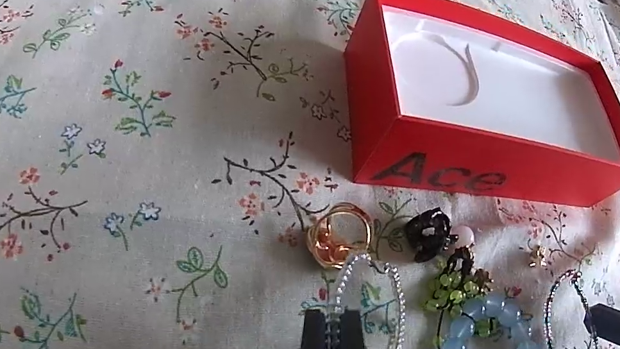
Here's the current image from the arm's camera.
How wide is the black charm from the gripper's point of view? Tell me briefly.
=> It measures about 2.1 cm.
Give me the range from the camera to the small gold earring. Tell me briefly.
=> I'd estimate 19.9 cm.
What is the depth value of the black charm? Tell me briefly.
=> That's 17.7 cm.
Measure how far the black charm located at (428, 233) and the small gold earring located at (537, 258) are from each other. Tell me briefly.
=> Estimated: 7.6 cm.
